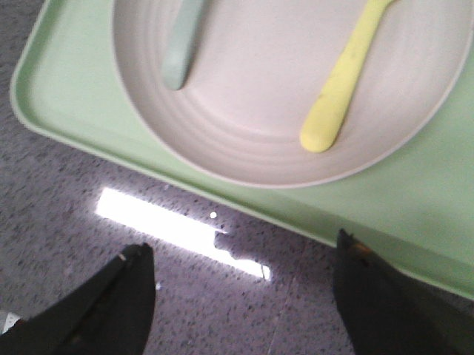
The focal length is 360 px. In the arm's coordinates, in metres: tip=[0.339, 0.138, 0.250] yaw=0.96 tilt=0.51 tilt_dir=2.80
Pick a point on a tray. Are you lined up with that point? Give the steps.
Tray: at (409, 205)
Going straight down, the gripper lands at: (271, 241)
Error right in the picture ≈ 0.089 m
Error up in the picture ≈ 0.023 m
Picture right, in the arm's axes = (cos(yaw), sin(yaw)) = (cos(0.96), sin(0.96)) = (0.574, 0.819)
Picture up, in the arm's axes = (-sin(yaw), cos(yaw)) = (-0.819, 0.574)
Move = error right · picture right + error up · picture up = 0.089 · (0.574, 0.819) + 0.023 · (-0.819, 0.574) = (0.032, 0.086) m
New position = tip + move = (0.339, 0.138) + (0.032, 0.086) = (0.371, 0.224) m
Length of the move = √(0.032² + 0.086²) = 0.092 m
Lined up (within 0.02 m)? 0.092 ≥ 0.02, so no
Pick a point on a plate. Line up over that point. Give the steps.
Plate: at (265, 57)
Going straight down, the gripper lands at: (271, 241)
Error right in the picture ≈ 0.000 m
Error up in the picture ≈ 0.128 m
Picture right, in the arm's axes = (cos(yaw), sin(yaw)) = (cos(0.96), sin(0.96)) = (0.574, 0.819)
Picture up, in the arm's axes = (-sin(yaw), cos(yaw)) = (-0.819, 0.574)
Move = error right · picture right + error up · picture up = 0.000 · (0.574, 0.819) + 0.128 · (-0.819, 0.574) = (-0.105, 0.073) m
New position = tip + move = (0.339, 0.138) + (-0.105, 0.073) = (0.234, 0.211) m
Length of the move = √((-0.105)² + 0.073²) = 0.128 m
Lined up before moving (within 0.02 m)? 0.128 ≥ 0.02, so no
